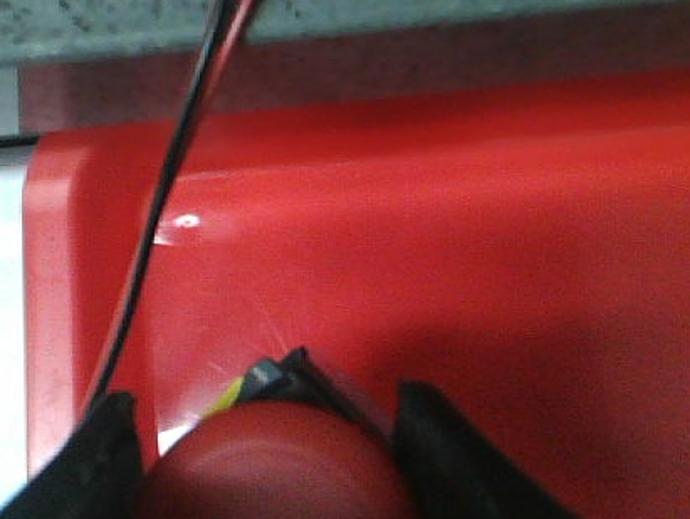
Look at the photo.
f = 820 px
<question>I need to know which is nearer the camera, the point at x=67, y=476 or the point at x=479, y=197.</question>
<answer>the point at x=67, y=476</answer>
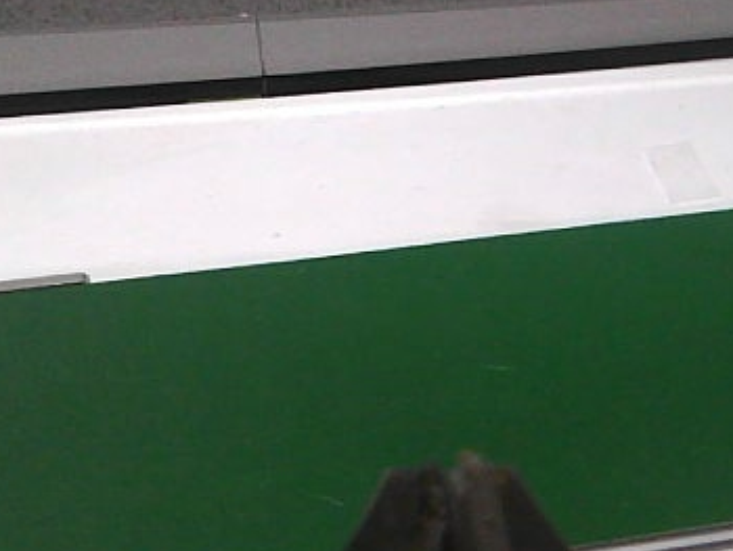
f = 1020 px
<question>I need to know which is nearer the camera, the point at x=375, y=512 or the point at x=86, y=265.</question>
<answer>the point at x=375, y=512</answer>
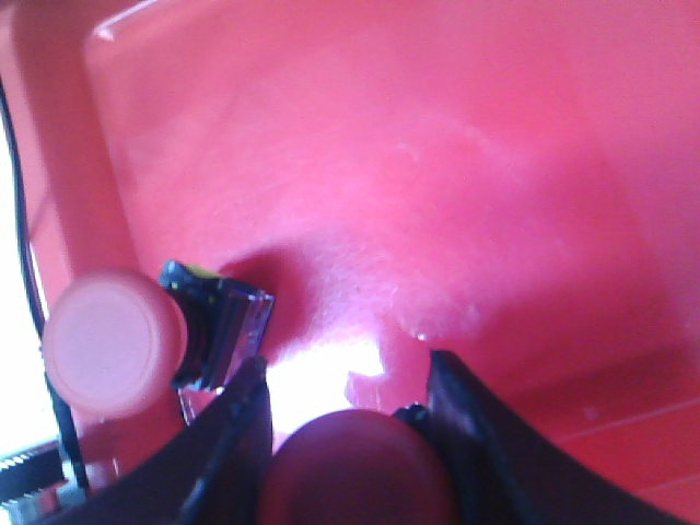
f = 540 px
<question>I need to know which is nearer the camera, the point at x=372, y=117 or the point at x=421, y=456.</question>
<answer>the point at x=421, y=456</answer>
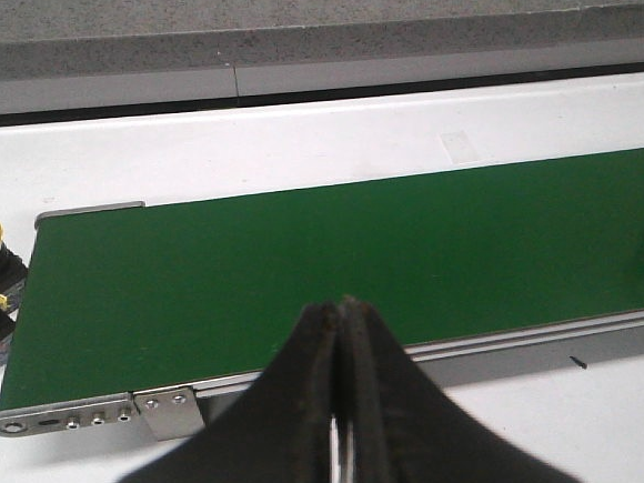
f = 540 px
<question>I need to know which is nearer the camera, the point at x=475, y=282 or the point at x=86, y=174.</question>
<answer>the point at x=475, y=282</answer>
